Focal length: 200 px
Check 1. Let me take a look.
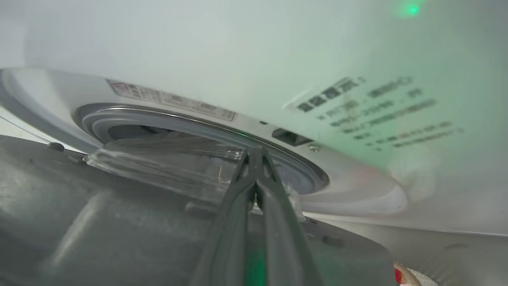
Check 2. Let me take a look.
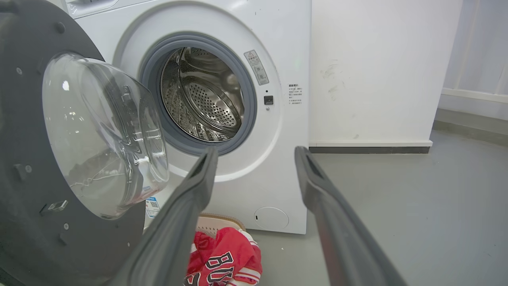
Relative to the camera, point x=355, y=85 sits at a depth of 96 centimetres.
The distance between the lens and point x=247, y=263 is 42 centimetres.
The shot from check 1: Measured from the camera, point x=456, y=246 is 35 centimetres away.
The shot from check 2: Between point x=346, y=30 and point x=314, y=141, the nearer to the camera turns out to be point x=346, y=30.
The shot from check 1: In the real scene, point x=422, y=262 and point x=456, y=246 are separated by 7 centimetres, point to point.
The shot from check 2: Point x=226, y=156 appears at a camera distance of 58 centimetres.
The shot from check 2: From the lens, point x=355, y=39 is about 88 centimetres away.
